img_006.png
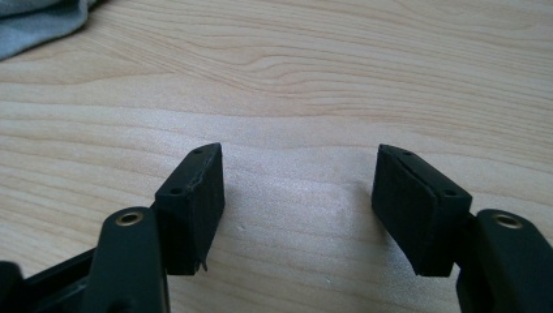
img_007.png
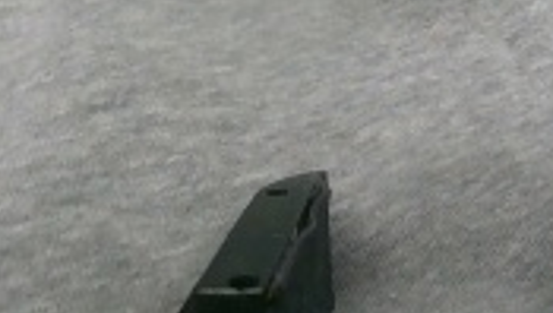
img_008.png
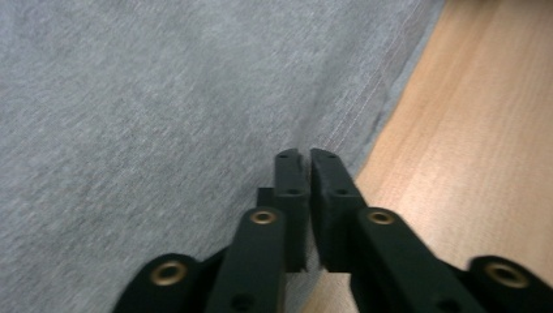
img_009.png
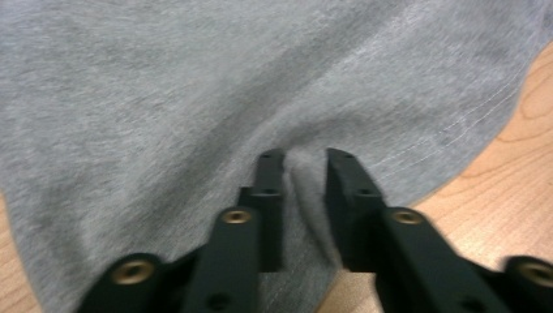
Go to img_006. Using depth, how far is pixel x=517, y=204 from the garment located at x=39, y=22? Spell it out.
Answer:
Twenty-four centimetres
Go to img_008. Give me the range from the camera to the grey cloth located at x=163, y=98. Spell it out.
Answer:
Thirteen centimetres
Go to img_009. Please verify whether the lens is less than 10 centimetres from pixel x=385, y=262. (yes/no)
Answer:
Yes
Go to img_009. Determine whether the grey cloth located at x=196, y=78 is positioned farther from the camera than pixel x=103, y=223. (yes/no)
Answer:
Yes
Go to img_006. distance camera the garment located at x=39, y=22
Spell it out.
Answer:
Fifteen centimetres
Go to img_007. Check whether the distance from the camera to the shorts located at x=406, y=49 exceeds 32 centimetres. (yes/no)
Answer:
No
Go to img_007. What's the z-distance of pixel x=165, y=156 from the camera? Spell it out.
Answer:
Twelve centimetres
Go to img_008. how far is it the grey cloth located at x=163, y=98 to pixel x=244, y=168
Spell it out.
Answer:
Five centimetres
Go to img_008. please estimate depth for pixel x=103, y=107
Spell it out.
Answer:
Thirteen centimetres
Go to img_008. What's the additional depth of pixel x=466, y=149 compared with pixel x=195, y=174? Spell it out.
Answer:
Three centimetres
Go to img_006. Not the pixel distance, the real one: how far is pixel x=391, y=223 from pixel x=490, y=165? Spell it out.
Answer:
Seven centimetres
